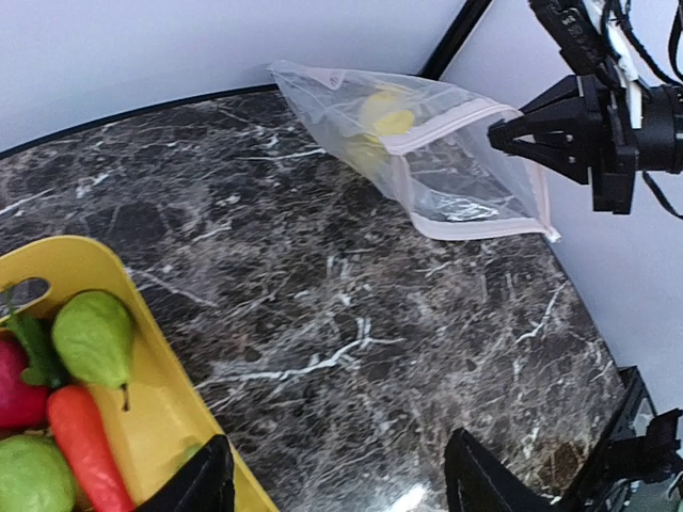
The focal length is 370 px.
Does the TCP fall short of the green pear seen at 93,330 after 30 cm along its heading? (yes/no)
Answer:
no
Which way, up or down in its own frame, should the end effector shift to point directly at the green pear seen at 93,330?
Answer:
Go down.
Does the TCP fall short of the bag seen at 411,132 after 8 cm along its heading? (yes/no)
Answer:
yes
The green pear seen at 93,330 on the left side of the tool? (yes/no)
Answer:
yes
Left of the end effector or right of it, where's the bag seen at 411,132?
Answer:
That's right.
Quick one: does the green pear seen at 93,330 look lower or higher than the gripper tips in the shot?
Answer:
In the shot, the green pear seen at 93,330 appears higher than the gripper tips.
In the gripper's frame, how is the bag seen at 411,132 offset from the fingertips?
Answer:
You'd move 4.2 cm right, 7.1 cm up and 14.9 cm forward.
